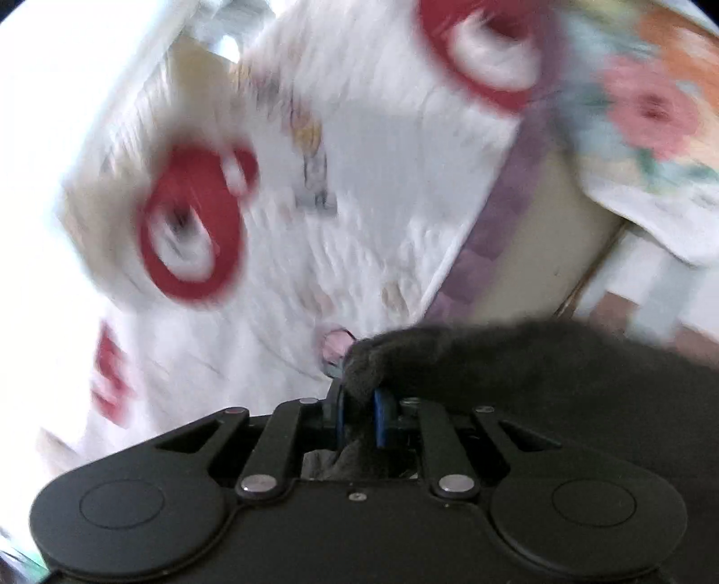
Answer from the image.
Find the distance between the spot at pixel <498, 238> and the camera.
368 mm
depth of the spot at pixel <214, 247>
401 mm
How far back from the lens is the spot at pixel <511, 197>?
348 mm
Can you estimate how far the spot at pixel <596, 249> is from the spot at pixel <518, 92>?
220 mm
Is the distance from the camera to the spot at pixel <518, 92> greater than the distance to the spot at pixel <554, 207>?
Nope
